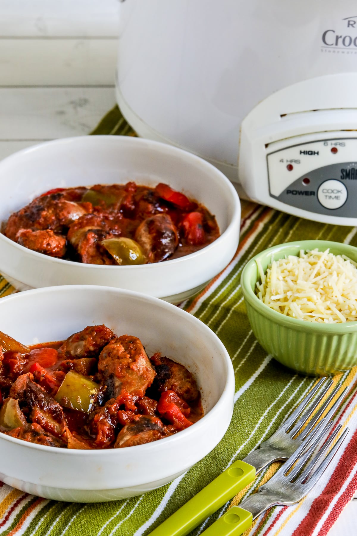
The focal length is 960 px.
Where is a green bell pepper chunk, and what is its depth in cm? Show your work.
Position in the image: (77, 392)
Opposite edges: (59, 388), (96, 396)
Size in the image = √((96 − 59)² + (396 − 388)²) = 38 px
Actual size ≈ 2.2 cm
Distance = focal length × actual size ÷ size in the image = 960 × 2.2 ÷ 38 = 55.6 cm
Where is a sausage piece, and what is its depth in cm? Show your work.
Position in the image: (125, 367)
Opposite edges: (117, 337), (133, 396)
Size in the image = √((133 − 117)² + (396 − 337)²) = 61 px
Actual size ≈ 3.6 cm
Distance = focal length × actual size ÷ size in the image = 960 × 3.6 ÷ 61 = 56.7 cm
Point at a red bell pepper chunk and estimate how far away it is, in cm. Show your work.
Position in the image: (173, 196)
Opposite edges: (156, 186), (191, 207)
Size in the image = √((191 − 156)² + (207 − 186)²) = 41 px
Actual size ≈ 3.3 cm
Distance = focal length × actual size ÷ size in the image = 960 × 3.3 ÷ 41 = 77.3 cm
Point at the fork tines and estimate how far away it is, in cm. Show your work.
Position in the image: (313, 408)
Opposite edges: (289, 434), (338, 383)
Size in the image = √((338 − 289)² + (434 − 383)²) = 71 px
Actual size ≈ 4.4 cm
Distance = focal length × actual size ÷ size in the image = 960 × 4.4 ÷ 71 = 59.5 cm
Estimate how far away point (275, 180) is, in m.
0.738
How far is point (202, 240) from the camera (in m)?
0.721
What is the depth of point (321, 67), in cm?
69.6
